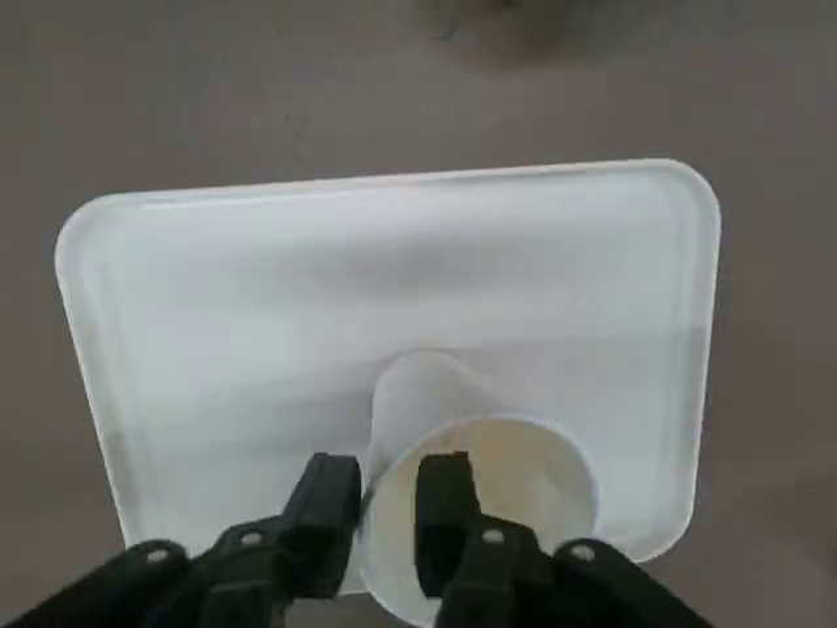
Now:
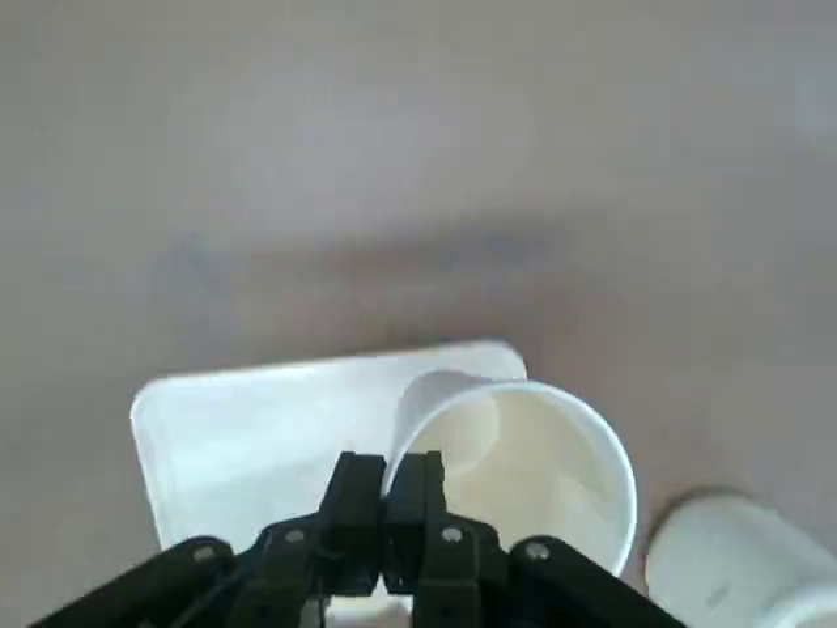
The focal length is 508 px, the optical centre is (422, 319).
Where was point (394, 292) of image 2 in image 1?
[507, 62]
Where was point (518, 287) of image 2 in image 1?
[713, 67]
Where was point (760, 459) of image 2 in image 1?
out of view
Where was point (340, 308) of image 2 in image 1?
[416, 85]
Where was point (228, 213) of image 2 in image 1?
out of view
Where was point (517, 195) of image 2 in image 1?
out of view
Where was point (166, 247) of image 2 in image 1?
out of view
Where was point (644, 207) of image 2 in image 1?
out of view
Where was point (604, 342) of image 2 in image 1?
out of view
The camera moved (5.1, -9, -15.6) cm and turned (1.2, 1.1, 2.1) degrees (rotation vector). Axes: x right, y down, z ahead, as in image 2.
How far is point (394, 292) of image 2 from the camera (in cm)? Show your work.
Same point in image 1: (507, 62)
Lens distortion: small
Without the rotation = (507, 62) rotated by (-1.2, -1.1, -2.1) degrees = (487, 73)
Parallax in y = 73 - 292 = -219 px
Pixels from centre = 73 - 319 = -246 px
Depth = (focal length * move down - pixels from centre * move ahead) / parallax = (508 * (-9) - (-246) * (-15.6)) / (-219) = (-4572 - 3837.6) / (-219) = -8409.6 / (-219) = 38.4 cm
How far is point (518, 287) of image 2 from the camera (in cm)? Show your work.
Same point in image 1: (713, 67)
Lens distortion: small
Without the rotation = (713, 67) rotated by (-1.2, -1.1, -2.1) degrees = (688, 73)
Parallax in y = 73 - 287 = -214 px
Pixels from centre = 73 - 319 = -246 px
Depth = (focal length * move down - pixels from centre * move ahead) / parallax = (508 * (-9) - (-246) * (-15.6)) / (-214) = (-4572 - 3837.6) / (-214) = -8409.6 / (-214) = 39.3 cm
